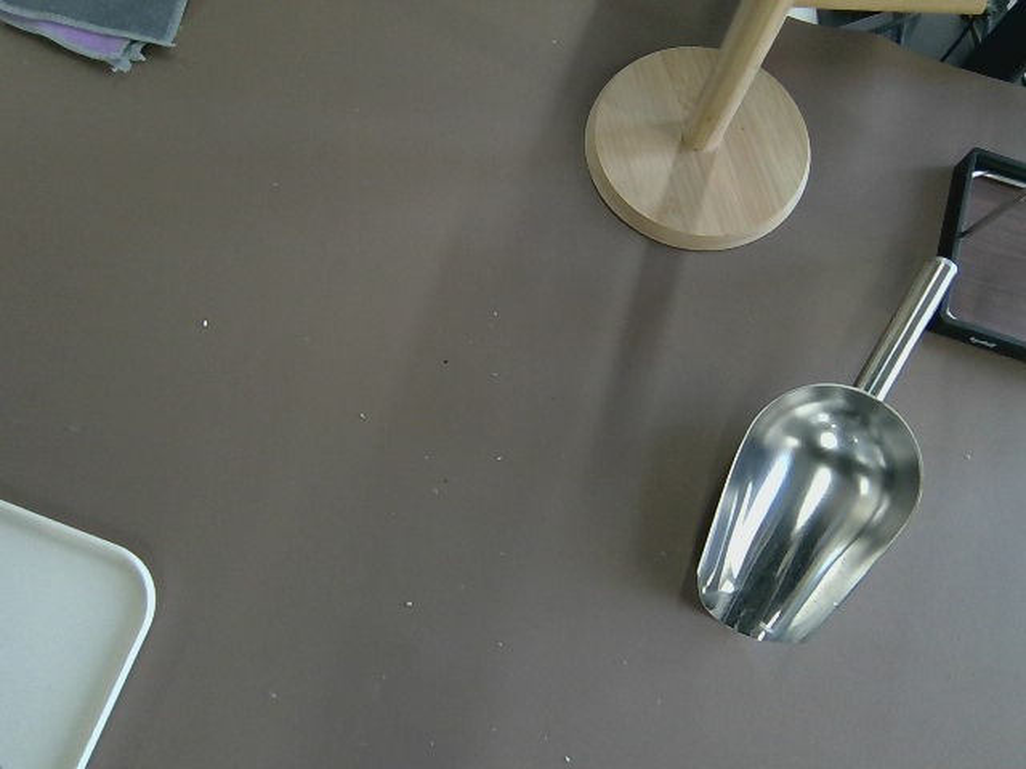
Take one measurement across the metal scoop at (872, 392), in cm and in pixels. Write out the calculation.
Physical size ≈ 24.1 cm
Edges: (741, 634), (946, 258)
Apparent size = √((946 − 741)² + (634 − 258)²) = 428 px
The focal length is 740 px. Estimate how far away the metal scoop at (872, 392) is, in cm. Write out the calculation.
Distance = focal length × physical size ÷ apparent size = 740 × 24.1 ÷ 428 = 41.7 cm
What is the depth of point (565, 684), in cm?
40.5
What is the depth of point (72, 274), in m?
0.460
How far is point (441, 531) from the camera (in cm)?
42.6
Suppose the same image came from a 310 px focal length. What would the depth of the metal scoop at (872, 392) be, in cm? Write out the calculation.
Distance = focal length × physical size ÷ apparent size = 310 × 24.1 ÷ 428 = 17.5 cm
